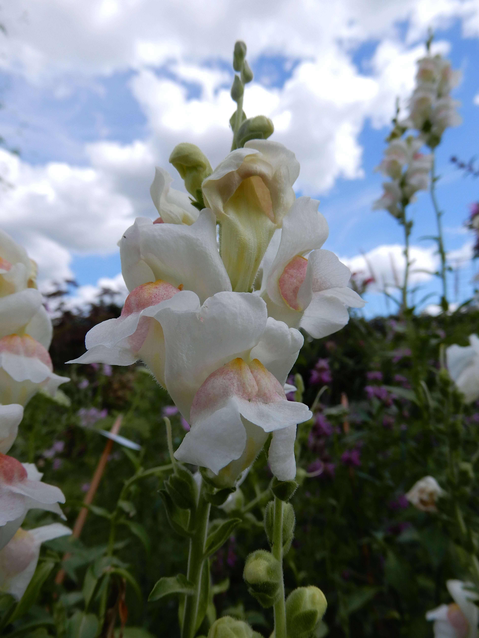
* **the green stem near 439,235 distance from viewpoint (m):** 0.55
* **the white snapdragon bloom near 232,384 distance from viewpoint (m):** 0.13
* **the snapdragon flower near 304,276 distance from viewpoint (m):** 0.15
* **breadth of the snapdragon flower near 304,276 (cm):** 3
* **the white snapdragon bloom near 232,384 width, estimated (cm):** 3
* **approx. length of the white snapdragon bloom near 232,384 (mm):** 42
